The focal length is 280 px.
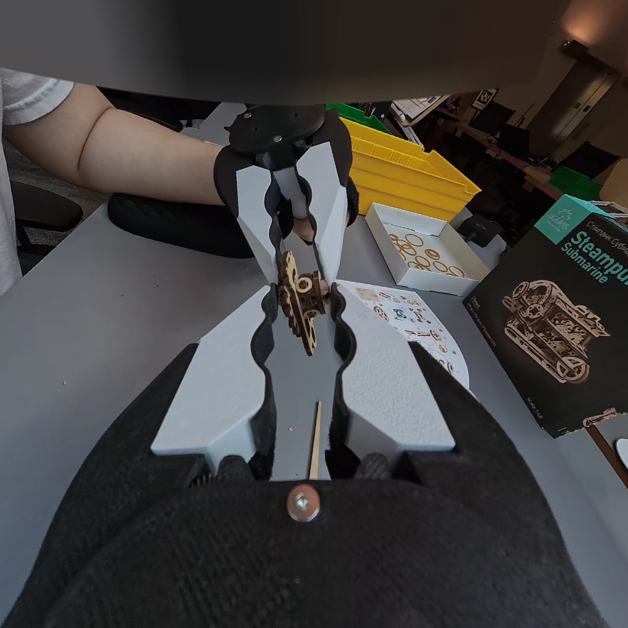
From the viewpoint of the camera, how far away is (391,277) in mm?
410

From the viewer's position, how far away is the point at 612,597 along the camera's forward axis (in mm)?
210

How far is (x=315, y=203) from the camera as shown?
0.165 metres

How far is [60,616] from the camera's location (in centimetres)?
3.9

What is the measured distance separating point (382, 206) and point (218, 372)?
0.494 meters

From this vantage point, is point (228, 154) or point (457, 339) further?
point (457, 339)

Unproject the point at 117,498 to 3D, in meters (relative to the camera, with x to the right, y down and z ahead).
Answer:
(-0.039, 0.036, 0.054)

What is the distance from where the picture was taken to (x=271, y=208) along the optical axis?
186mm

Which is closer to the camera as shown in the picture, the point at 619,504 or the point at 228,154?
the point at 228,154

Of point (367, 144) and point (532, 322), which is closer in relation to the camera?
point (532, 322)

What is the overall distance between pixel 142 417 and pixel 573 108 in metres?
7.193

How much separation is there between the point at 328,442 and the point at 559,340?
26.3 cm

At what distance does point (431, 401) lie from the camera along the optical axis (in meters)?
0.074

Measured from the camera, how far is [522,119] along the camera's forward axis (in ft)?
14.413

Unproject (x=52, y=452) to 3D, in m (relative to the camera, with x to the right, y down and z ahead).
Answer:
(-0.155, 0.082, 0.163)

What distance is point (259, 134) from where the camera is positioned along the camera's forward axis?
0.635 feet

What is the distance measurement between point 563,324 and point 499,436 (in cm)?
30.9

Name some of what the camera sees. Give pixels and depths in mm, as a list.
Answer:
- thin wooden stick (316, 441): 214 mm
- black box (564, 312): 291 mm
- instruction booklet (403, 312): 348 mm
